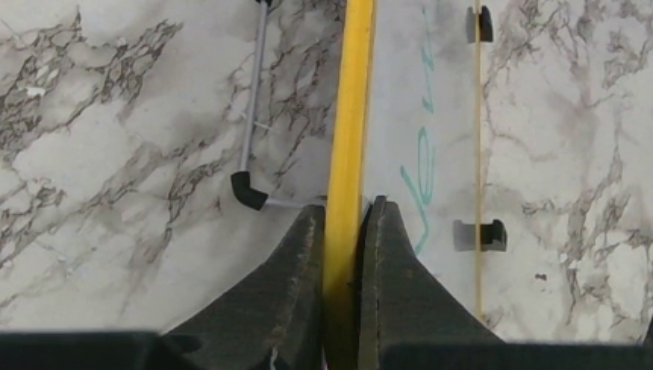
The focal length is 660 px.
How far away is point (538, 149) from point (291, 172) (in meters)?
0.195

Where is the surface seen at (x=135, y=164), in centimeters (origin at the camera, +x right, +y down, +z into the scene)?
(-10.1, -1.2, 36.1)

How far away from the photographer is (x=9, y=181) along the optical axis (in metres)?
0.336

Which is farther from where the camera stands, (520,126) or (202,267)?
(520,126)

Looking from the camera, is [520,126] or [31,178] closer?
[31,178]

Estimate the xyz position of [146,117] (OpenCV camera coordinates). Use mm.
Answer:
(-99, -38, 370)

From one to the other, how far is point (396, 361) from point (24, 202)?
13.23 inches

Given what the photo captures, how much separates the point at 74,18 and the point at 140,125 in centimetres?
7.1

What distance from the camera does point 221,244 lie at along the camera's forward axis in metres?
0.365

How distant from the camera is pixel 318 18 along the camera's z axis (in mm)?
434

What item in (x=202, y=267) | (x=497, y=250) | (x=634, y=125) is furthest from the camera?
(x=634, y=125)

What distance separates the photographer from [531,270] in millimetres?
437

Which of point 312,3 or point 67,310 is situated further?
point 312,3

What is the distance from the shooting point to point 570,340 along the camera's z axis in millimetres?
432

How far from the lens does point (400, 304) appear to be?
8.8 cm

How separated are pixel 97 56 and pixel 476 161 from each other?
0.818 feet

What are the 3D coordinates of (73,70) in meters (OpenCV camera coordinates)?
(-0.137, -0.063, 0.364)

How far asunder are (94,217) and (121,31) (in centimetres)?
11.1

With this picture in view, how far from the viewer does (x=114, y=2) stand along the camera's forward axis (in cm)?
38.4

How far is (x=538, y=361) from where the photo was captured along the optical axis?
0.114ft

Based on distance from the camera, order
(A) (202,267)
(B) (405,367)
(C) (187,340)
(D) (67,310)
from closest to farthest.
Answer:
1. (B) (405,367)
2. (C) (187,340)
3. (D) (67,310)
4. (A) (202,267)

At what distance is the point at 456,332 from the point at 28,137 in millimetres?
318

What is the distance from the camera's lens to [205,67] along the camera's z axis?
15.47 inches
